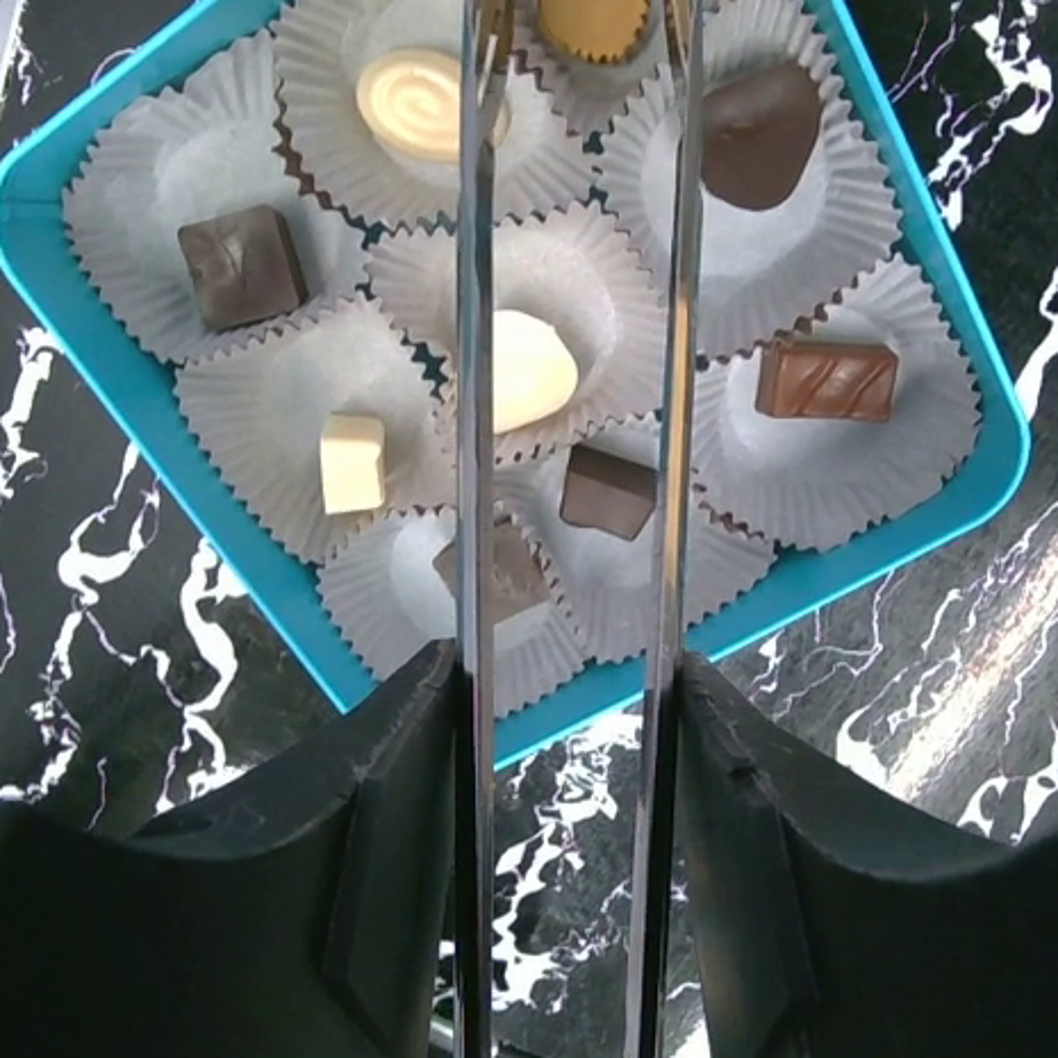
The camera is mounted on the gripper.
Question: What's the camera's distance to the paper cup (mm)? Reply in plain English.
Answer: Roughly 252 mm.

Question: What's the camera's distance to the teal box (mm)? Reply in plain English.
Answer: Roughly 231 mm.

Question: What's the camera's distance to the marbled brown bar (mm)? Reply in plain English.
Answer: Roughly 239 mm.

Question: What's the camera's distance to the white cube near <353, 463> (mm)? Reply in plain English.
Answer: Roughly 232 mm.

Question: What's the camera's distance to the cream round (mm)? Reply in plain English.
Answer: Roughly 232 mm.

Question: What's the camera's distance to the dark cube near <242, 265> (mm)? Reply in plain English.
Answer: Roughly 227 mm.

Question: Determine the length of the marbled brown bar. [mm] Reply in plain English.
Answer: Roughly 36 mm at its longest.

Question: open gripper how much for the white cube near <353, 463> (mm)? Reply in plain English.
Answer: Somewhere near 16 mm.

